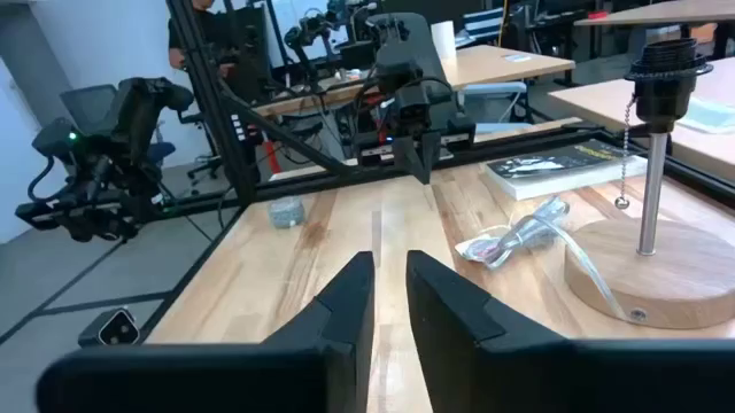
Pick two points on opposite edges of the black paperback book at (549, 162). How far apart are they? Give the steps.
Actual size ≈ 20.9 cm
Edges: (496, 174), (617, 147)
Size in the image = sqrt((617 - 496)^2 + (174 - 147)^2) = 124 px
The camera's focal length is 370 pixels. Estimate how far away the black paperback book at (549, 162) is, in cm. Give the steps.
Depth = focal length * actual size / size in the image = 370 * 20.9 / 124 = 62.4 cm
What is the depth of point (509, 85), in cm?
154.9
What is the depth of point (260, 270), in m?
0.518
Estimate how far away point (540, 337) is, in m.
0.061
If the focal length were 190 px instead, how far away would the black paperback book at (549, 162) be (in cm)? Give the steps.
Depth = focal length * actual size / size in the image = 190 * 20.9 / 124 = 32.0 cm
